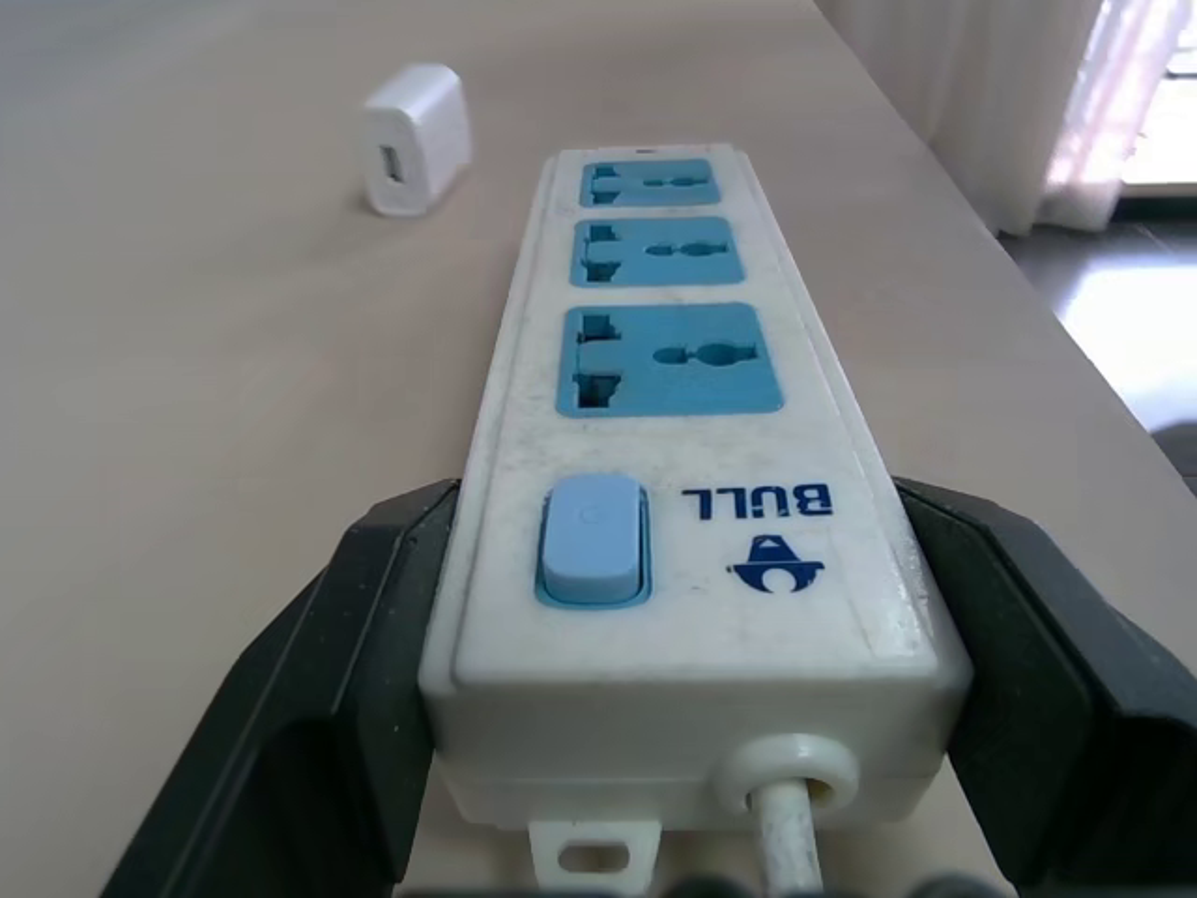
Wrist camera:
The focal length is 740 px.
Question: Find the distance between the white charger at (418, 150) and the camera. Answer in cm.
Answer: 22.1 centimetres

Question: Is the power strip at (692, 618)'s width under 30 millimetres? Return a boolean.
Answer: false

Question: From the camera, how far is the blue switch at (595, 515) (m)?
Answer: 0.084 metres

